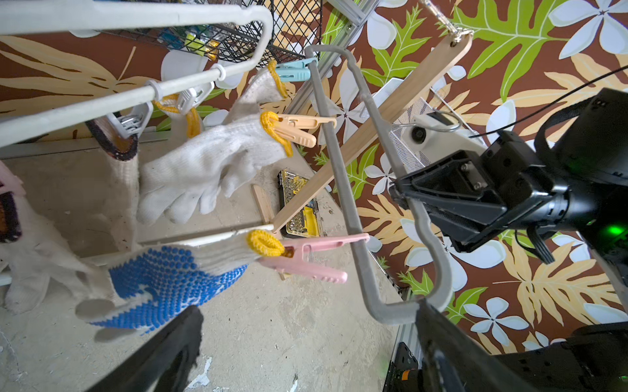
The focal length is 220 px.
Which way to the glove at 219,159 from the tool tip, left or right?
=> left
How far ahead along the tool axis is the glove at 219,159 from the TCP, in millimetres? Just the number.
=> 163
